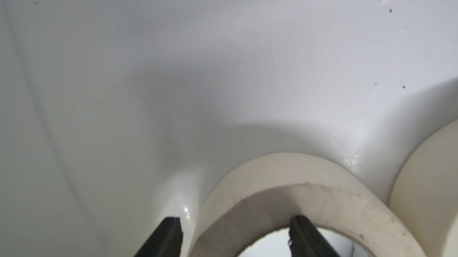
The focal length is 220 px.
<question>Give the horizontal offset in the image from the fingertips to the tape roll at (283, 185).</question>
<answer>19 mm right</answer>
